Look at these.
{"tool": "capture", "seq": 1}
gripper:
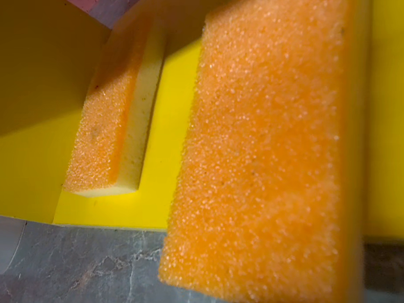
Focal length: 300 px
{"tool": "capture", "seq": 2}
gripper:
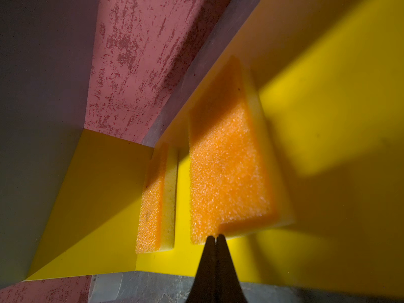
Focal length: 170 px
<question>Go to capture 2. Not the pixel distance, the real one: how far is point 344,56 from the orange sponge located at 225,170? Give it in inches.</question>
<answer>Roughly 3.1 inches in a straight line.</answer>
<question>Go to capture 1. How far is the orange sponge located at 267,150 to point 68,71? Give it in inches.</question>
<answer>approx 10.2 inches</answer>
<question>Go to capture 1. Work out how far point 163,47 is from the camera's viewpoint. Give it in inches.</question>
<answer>Roughly 8.3 inches from the viewpoint.</answer>
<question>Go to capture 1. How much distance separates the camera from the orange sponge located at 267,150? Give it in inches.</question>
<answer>Estimated at 3.9 inches.</answer>
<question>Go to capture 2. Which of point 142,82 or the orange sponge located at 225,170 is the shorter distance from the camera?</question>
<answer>Should be the orange sponge located at 225,170.</answer>
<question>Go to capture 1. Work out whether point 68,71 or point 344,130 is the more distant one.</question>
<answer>point 68,71</answer>
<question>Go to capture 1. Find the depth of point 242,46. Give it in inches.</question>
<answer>I'd say 4.8 inches.</answer>
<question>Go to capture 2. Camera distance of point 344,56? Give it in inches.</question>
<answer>Depth: 3.0 inches.</answer>
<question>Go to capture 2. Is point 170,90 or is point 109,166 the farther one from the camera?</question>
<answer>Point 170,90 is the more distant one.</answer>
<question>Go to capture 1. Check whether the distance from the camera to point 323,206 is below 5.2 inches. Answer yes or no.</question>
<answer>Yes.</answer>
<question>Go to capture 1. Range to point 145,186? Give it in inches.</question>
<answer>About 7.1 inches.</answer>
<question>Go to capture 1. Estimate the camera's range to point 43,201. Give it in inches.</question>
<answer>Roughly 10.8 inches from the viewpoint.</answer>
